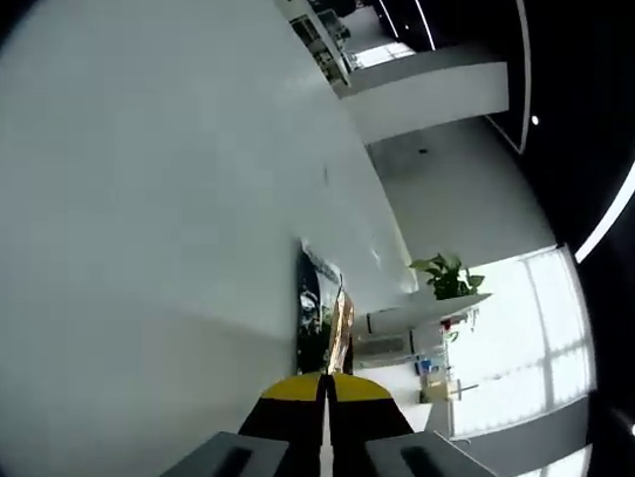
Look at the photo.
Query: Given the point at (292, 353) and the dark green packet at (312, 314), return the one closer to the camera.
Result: point at (292, 353)
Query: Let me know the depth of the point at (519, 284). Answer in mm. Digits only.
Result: 1838
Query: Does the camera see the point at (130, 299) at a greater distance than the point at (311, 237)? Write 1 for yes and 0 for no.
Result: 0
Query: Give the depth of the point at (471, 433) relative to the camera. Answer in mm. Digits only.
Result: 1410
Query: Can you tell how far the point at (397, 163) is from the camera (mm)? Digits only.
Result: 2976
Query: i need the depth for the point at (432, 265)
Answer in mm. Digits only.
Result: 1054
